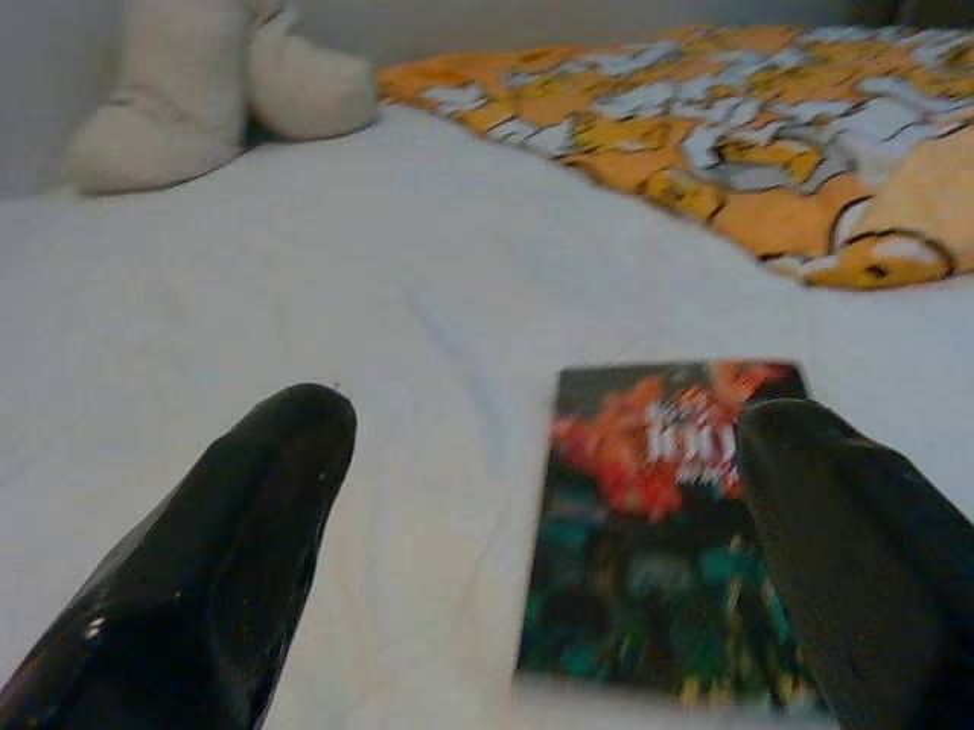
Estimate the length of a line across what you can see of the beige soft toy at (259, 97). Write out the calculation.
Real size: about 36.8 cm
Opposite edges: (110, 97), (376, 97)
Size in the image = 376 - 110 = 266 px
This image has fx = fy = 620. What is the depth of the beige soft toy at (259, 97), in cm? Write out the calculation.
Distance from the camera = focal length * real size / size in the image = 620 * 36.8 / 266 = 85.8 cm
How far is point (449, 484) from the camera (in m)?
0.336
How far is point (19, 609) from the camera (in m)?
0.290
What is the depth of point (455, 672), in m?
0.251
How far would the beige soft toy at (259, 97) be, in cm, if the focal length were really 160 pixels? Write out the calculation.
Distance from the camera = focal length * real size / size in the image = 160 * 36.8 / 266 = 22.1 cm
